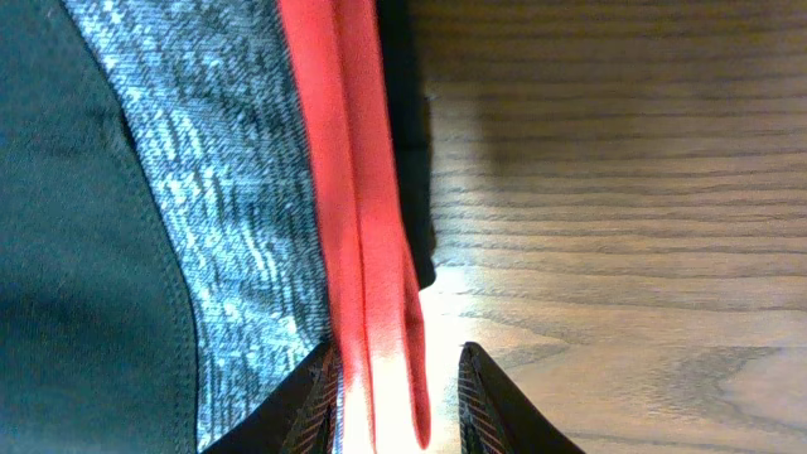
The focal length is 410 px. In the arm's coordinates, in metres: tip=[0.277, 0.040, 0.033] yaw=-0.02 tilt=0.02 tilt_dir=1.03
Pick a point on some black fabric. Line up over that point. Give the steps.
Black fabric: at (98, 342)
Where the gripper would land: (399, 308)
Error right in the picture ≈ -0.105 m
Error up in the picture ≈ -0.024 m
Picture right, in the arm's axes = (cos(yaw), sin(yaw)) = (cos(-0.02), sin(-0.02)) = (1.000, -0.020)
Picture up, in the arm's axes = (-sin(yaw), cos(yaw)) = (0.020, 1.000)
Move = error right · picture right + error up · picture up = -0.105 · (1.000, -0.020) + (-0.024) · (0.020, 1.000) = (-0.105, -0.022) m
Goal = tip + move = (0.277, 0.040) + (-0.105, -0.022) = (0.172, 0.018) m
Length of the move = √((-0.105)² + (-0.022)²) = 0.107 m
Already lined up (within 0.02 m)? 0.107 ≥ 0.02, so no
